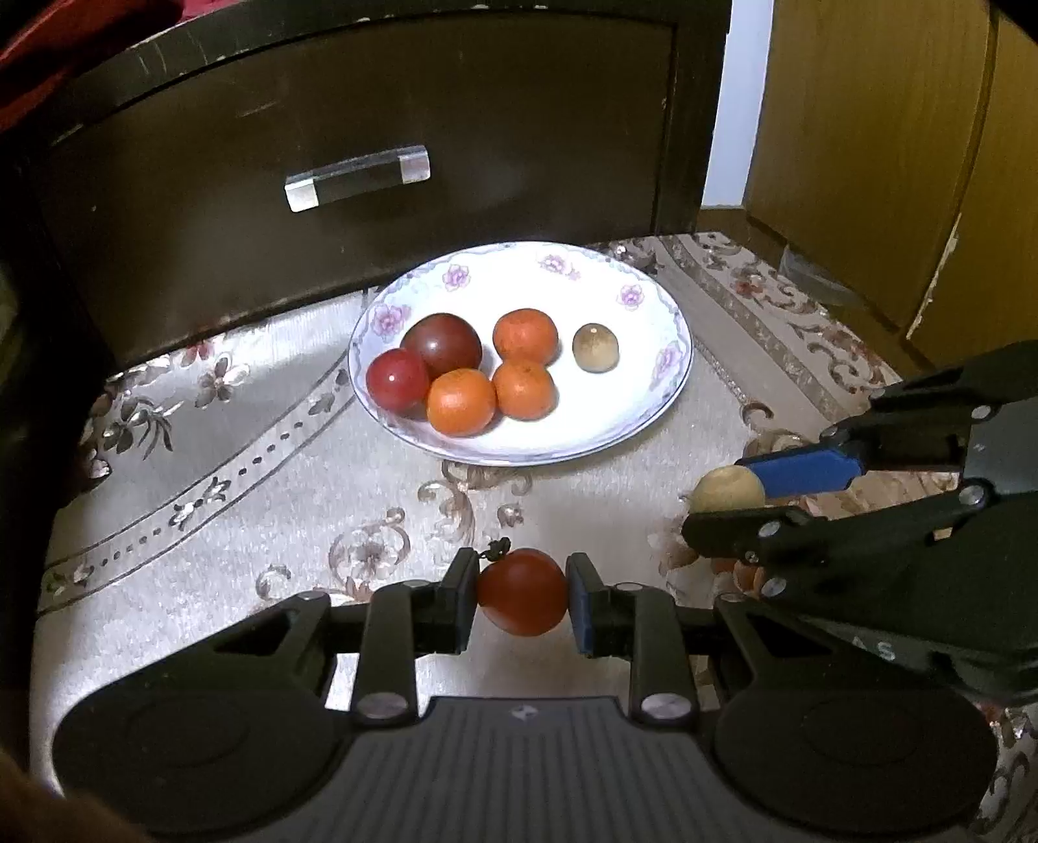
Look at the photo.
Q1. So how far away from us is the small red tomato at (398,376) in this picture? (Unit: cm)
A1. Approximately 20.6 cm.

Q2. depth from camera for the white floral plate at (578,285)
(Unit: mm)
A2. Its depth is about 299 mm.

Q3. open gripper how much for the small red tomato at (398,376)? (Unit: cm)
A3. 2.8 cm

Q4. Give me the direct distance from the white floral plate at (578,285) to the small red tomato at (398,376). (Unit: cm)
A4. Roughly 15.0 cm.

